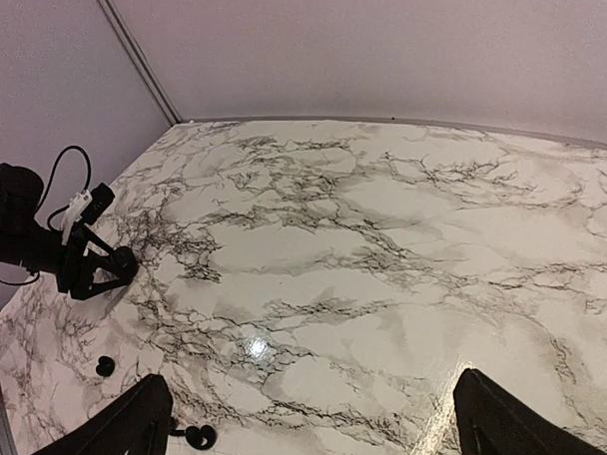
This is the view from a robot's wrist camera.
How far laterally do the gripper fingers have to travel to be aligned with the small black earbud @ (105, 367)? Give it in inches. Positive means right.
-9.5
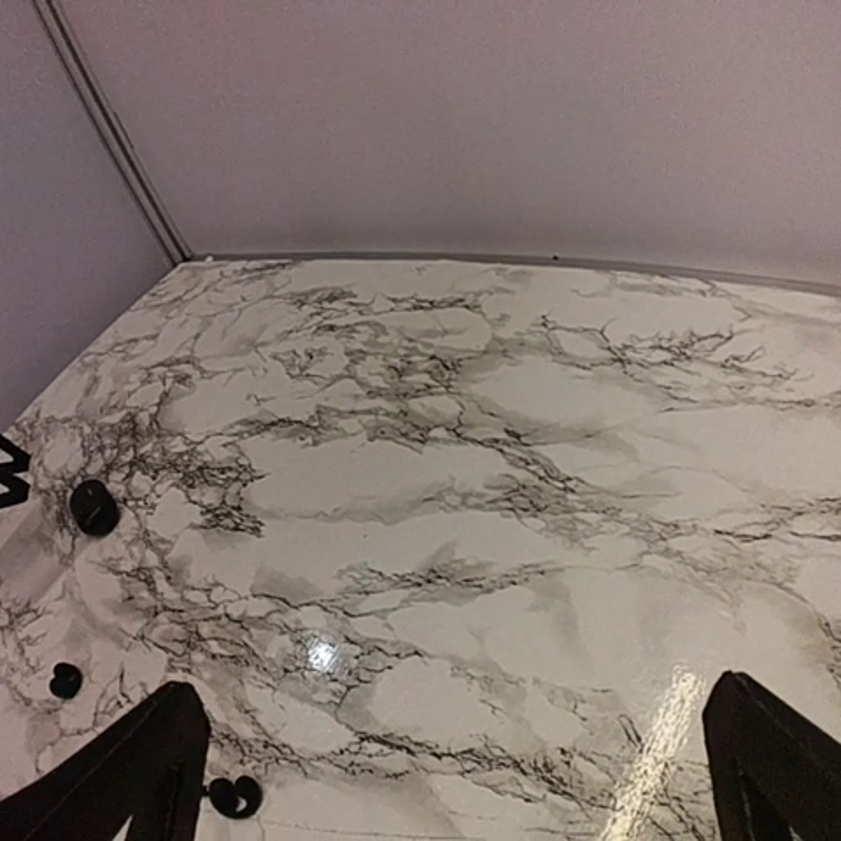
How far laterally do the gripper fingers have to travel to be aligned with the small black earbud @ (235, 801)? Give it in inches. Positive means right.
-4.3
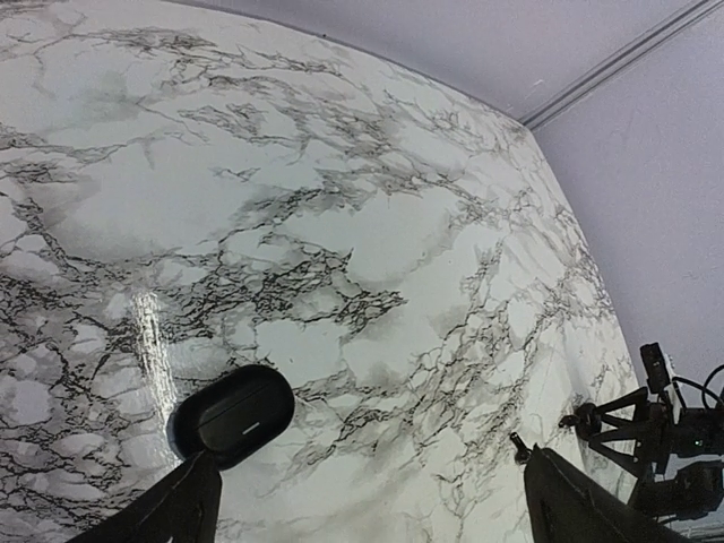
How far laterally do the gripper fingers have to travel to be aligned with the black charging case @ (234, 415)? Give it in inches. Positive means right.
-2.5
